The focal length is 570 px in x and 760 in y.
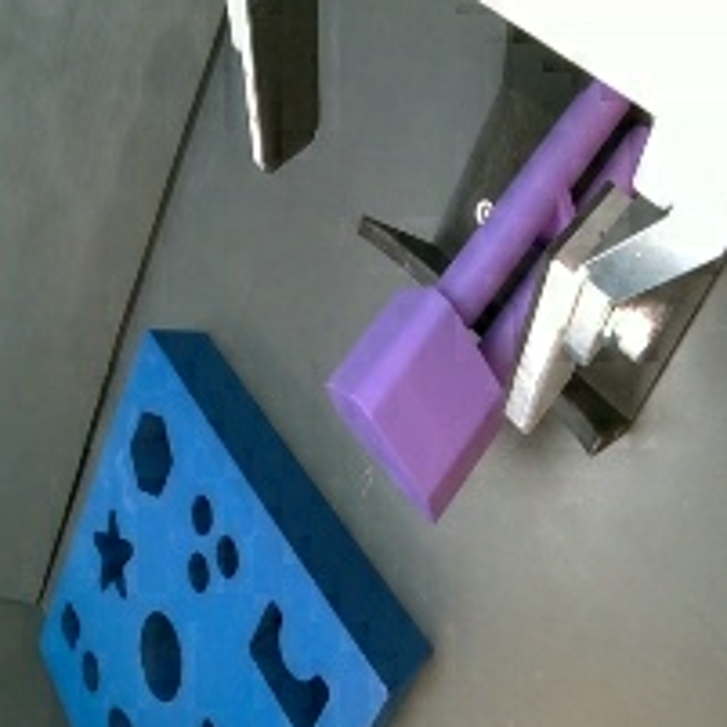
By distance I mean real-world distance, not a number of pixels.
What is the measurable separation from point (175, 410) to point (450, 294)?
21.6 cm

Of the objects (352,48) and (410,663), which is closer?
(410,663)

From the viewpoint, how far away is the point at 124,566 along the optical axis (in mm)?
410

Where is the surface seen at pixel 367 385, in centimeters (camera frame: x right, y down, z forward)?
(0.1, 0.5, 18.7)

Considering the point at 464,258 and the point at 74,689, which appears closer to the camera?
the point at 464,258

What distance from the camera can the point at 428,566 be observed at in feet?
1.024

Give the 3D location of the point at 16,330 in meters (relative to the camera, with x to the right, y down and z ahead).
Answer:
(-0.272, -0.019, 0.438)

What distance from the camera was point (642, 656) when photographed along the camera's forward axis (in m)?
0.255

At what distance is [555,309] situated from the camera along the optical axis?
0.113 m

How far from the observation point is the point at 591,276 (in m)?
0.105

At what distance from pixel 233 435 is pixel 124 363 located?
170 millimetres

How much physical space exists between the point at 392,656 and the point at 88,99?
34.2cm

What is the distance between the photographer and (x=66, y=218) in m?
0.417

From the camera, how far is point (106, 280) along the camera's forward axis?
0.437m

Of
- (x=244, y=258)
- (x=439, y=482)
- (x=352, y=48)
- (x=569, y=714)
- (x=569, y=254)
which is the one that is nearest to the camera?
(x=569, y=254)

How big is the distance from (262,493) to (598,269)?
246mm

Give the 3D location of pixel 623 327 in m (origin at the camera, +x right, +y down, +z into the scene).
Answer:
(0.114, -0.012, 0.249)

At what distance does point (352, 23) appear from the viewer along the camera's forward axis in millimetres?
341

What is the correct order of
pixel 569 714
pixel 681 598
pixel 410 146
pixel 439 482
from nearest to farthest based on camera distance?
pixel 439 482 → pixel 681 598 → pixel 569 714 → pixel 410 146

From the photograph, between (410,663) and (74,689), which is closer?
(410,663)

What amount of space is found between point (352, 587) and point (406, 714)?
0.067m

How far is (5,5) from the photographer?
0.365 m

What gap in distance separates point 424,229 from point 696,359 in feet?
0.463
